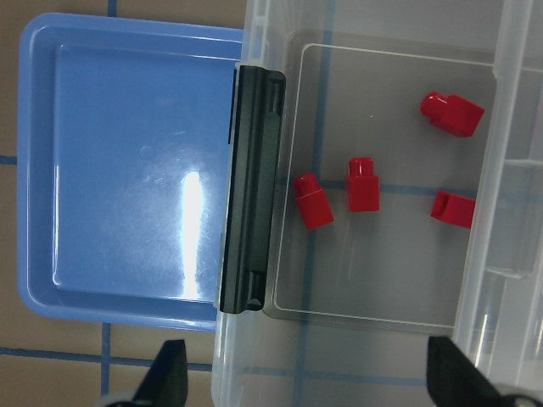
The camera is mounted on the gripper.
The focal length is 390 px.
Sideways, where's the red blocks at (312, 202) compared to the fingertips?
Centering the tool tip on the red blocks at (312, 202) calls for a sideways translation of 3 cm to the right.
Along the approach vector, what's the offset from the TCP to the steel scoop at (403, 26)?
I'd need a view that shows the steel scoop, and this one doesn't.
